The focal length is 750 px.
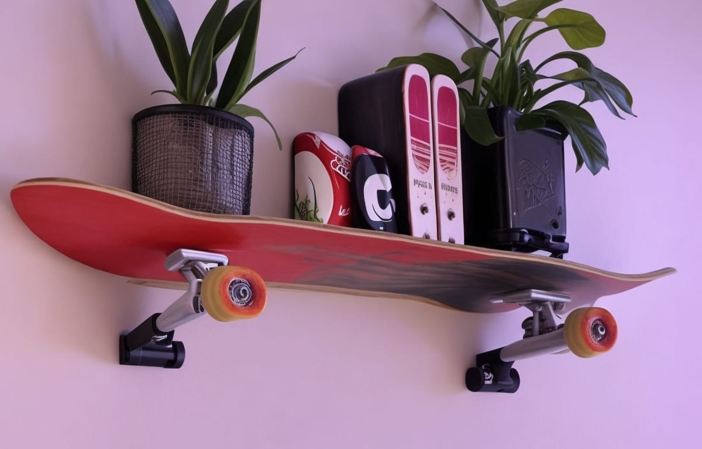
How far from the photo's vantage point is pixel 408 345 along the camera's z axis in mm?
1490

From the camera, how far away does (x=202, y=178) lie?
1.07 meters

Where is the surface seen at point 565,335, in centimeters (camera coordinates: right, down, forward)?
(38, 19, 132)

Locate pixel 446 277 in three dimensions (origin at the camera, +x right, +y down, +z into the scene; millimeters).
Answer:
(170, 95, 1337)

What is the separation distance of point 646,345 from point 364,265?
1046 mm

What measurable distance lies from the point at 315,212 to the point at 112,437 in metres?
0.47

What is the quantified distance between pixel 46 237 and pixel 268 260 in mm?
317

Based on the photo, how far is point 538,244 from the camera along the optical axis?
4.82 ft

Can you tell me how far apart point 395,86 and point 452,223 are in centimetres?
26

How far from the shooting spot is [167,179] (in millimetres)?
1067

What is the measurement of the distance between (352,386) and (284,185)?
39cm

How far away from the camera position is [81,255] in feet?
3.51

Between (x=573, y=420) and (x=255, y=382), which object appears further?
(x=573, y=420)

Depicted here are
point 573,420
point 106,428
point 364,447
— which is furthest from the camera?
point 573,420

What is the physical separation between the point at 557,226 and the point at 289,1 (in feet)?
2.27

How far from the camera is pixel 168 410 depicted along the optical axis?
1165mm

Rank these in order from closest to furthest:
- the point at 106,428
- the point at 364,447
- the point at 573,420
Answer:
the point at 106,428 < the point at 364,447 < the point at 573,420

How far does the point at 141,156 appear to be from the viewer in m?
1.13

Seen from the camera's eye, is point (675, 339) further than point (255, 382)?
Yes

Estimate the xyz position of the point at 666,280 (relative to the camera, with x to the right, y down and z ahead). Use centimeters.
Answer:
(84, 15, 200)

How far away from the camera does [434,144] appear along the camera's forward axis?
137 centimetres

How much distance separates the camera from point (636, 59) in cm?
212
